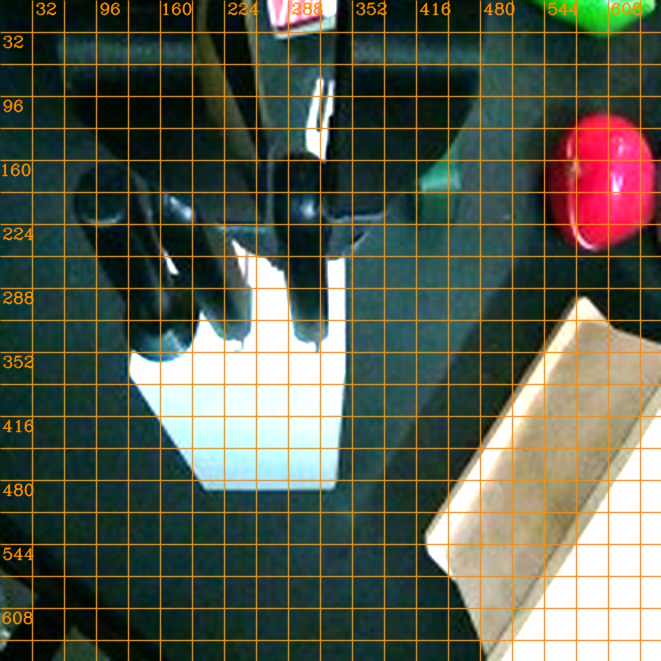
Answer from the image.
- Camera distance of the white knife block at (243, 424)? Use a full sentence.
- The camera is separated from the white knife block at (243, 424) by 22.4cm.
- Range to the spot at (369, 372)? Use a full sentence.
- From the viewpoint of this photo, the spot at (369, 372) is 32.8cm away.
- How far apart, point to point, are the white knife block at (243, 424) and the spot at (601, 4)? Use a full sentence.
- Going straight from the white knife block at (243, 424) to the spot at (601, 4) covers 26.4cm.
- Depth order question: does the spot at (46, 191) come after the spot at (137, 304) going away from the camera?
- yes
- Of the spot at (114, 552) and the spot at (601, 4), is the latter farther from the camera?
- no
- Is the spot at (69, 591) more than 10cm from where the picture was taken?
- yes
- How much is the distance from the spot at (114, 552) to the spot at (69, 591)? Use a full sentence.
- The 3D distance between the spot at (114, 552) and the spot at (69, 591) comes to 3.2cm.
